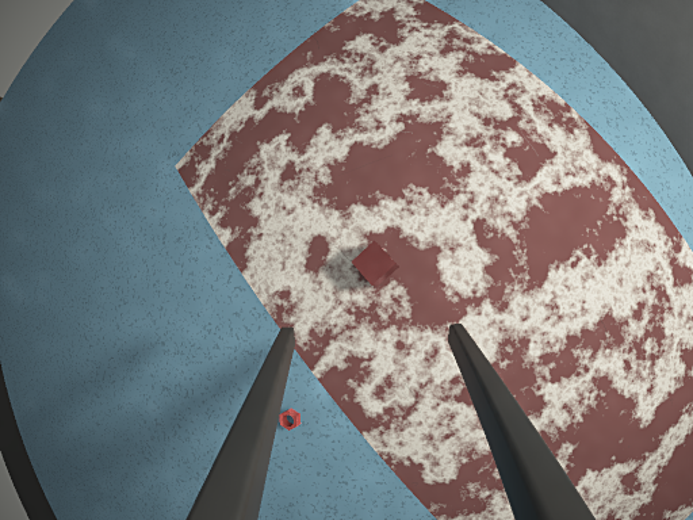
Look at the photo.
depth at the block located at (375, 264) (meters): 0.250
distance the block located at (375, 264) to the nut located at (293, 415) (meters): 0.144
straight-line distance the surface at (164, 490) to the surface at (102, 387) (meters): 0.153
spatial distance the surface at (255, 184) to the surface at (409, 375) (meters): 0.216
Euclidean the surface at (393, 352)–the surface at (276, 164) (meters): 0.195
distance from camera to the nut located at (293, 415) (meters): 0.270
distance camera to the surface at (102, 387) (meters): 0.351
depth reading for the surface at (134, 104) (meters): 0.390
